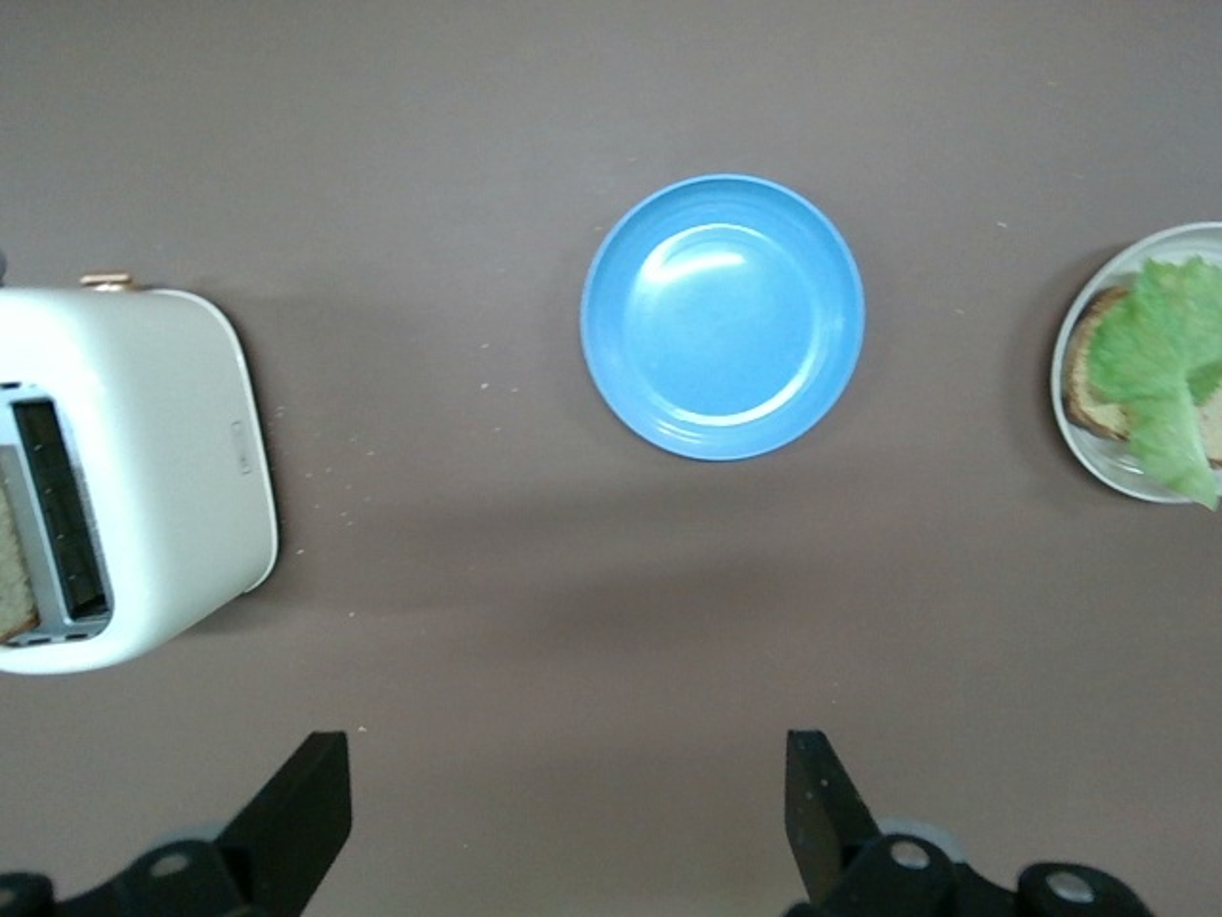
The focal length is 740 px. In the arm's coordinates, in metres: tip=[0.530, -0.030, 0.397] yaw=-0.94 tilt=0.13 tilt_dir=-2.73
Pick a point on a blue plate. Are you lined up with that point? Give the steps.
Blue plate: pixel (722, 304)
Going straight down, the gripper lands at: (618, 432)
Offset right in the picture ≈ 0.077 m
Offset up in the picture ≈ 0.094 m
Picture right, in the arm's axes = (cos(yaw), sin(yaw)) = (cos(-0.94), sin(-0.94)) = (0.590, -0.808)
Picture up, in the arm's axes = (-sin(yaw), cos(yaw)) = (0.808, 0.590)
Move = offset right × picture right + offset up × picture up = 0.077 × (0.590, -0.808) + 0.094 × (0.808, 0.590) = (0.121, -0.007) m
Target = tip + move = (0.530, -0.030) + (0.121, -0.007) = (0.651, -0.037) m
Length of the move = √(0.121² + (-0.007)²) = 0.121 m
Lined up (within 0.02 m)? 0.121 ≥ 0.02, so no
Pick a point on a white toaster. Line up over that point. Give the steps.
White toaster: pixel (138, 511)
Going straight down, the gripper lands at: (618, 432)
Offset right in the picture ≈ -0.270 m
Offset up in the picture ≈ -0.014 m
Picture right, in the arm's axes = (cos(yaw), sin(yaw)) = (cos(-0.94), sin(-0.94)) = (0.590, -0.808)
Picture up, in the arm's axes = (-sin(yaw), cos(yaw)) = (0.808, 0.590)
Move = offset right × picture right + offset up × picture up = -0.270 × (0.590, -0.808) + (-0.014) × (0.808, 0.590) = (-0.171, 0.210) m
Target = tip + move = (0.530, -0.030) + (-0.171, 0.210) = (0.359, 0.180) m
Length of the move = √((-0.171)² + 0.210²) = 0.271 m
Lined up before moving (within 0.02 m)? 0.271 ≥ 0.02, so no
